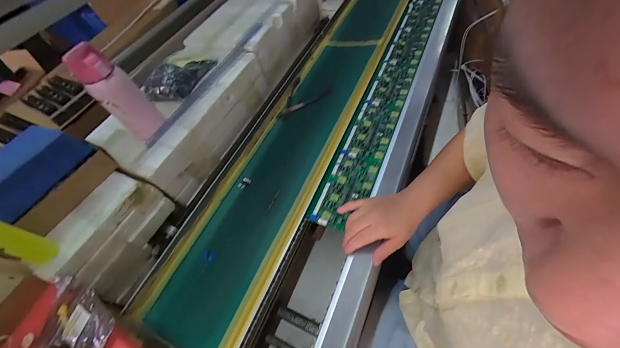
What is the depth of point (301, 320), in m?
0.445
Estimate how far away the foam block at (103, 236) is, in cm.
55.5
